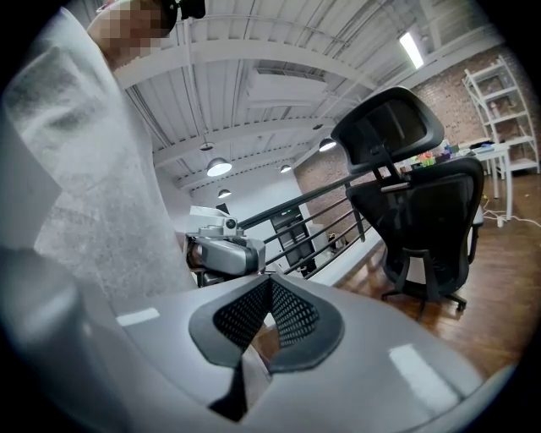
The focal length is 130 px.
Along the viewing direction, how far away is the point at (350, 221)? approximately 17ft
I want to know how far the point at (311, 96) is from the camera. approximately 6ft
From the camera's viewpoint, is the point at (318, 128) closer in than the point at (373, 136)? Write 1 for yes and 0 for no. 0
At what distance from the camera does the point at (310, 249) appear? approximately 23ft
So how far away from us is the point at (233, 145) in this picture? approximately 11ft
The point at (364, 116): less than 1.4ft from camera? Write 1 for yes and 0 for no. 1
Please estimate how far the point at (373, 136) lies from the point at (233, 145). approximately 13ft
